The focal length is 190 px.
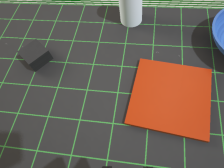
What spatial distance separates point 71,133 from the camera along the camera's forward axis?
8.44 inches

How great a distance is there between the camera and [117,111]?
220mm

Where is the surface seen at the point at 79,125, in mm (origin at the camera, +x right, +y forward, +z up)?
(-36, 218, -47)

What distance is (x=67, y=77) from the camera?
25.1 centimetres

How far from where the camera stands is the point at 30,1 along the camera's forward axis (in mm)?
1765

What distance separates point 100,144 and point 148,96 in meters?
0.08

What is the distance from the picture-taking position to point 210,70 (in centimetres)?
22.5

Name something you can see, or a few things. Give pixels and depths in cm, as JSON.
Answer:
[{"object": "tile", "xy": [171, 100], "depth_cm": 21.3}, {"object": "cylinder", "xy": [131, 12], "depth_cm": 25.8}, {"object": "block", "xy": [35, 54], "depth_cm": 25.3}]

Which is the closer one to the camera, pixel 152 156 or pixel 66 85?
pixel 152 156

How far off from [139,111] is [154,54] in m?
0.09

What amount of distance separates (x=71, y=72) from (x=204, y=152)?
0.18 m

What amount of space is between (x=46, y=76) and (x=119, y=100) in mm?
105

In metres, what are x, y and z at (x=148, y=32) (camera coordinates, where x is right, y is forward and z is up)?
(0.053, 0.273, 0.075)

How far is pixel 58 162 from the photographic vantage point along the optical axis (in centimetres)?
20.1

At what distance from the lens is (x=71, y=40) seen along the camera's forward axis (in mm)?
283

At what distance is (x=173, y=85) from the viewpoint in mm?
221

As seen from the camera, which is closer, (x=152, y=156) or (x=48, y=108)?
(x=152, y=156)
